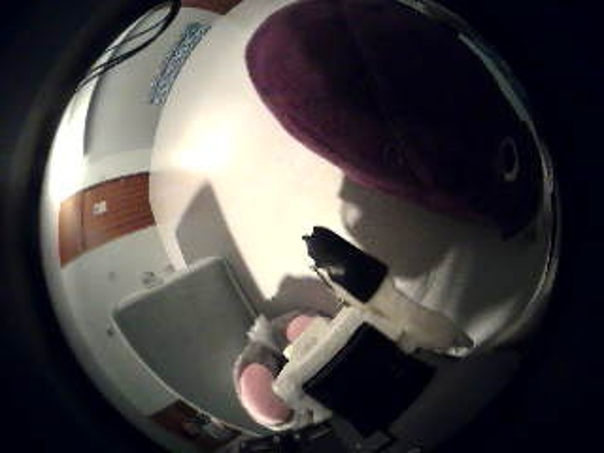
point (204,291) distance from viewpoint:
138 mm
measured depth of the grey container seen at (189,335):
101 mm
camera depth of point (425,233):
70 mm
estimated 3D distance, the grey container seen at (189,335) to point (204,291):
55 mm
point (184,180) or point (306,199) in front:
point (306,199)
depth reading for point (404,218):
75 mm
